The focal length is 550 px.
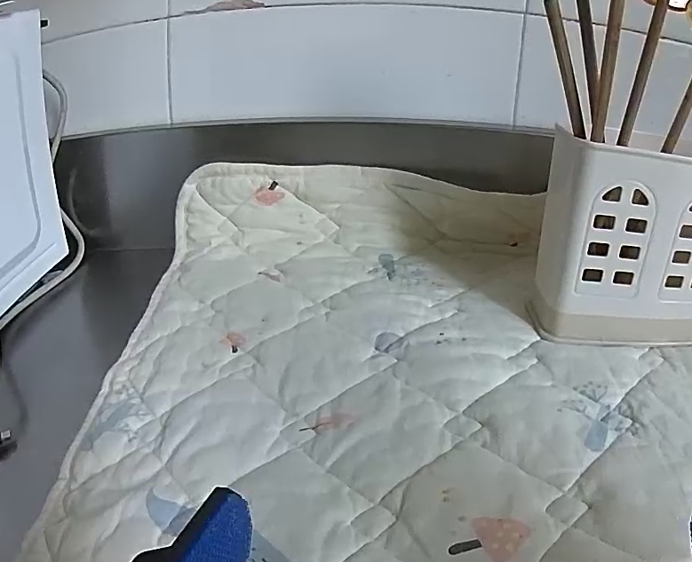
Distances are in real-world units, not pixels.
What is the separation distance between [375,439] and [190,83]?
0.389 meters

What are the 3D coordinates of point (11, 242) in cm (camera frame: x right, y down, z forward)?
(-29.4, -4.0, 41.2)

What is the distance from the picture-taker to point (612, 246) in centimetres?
32.2

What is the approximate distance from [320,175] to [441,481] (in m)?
0.309

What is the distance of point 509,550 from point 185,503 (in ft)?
0.506

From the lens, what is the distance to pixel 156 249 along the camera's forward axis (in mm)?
544

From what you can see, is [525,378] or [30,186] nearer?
[525,378]

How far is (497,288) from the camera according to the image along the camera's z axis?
424mm

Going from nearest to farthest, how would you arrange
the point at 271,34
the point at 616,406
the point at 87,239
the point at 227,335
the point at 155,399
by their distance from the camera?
the point at 616,406 < the point at 155,399 < the point at 227,335 < the point at 271,34 < the point at 87,239

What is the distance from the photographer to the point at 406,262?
466mm

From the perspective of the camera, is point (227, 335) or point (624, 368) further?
point (227, 335)

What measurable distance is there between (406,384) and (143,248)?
354 millimetres

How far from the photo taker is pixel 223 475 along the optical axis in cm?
25.9

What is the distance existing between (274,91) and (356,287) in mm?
207

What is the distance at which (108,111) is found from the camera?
0.514m

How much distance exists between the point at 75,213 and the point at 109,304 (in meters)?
0.163

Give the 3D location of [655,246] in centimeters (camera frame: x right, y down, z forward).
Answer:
(19.9, -2.7, 31.5)

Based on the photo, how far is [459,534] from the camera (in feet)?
0.725

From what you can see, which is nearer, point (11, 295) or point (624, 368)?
point (624, 368)

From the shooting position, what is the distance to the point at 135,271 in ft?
1.663

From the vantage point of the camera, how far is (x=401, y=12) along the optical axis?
444 millimetres

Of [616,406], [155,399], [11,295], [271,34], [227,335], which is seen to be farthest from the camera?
[271,34]

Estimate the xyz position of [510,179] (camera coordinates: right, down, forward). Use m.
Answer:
(0.145, -0.094, 0.474)
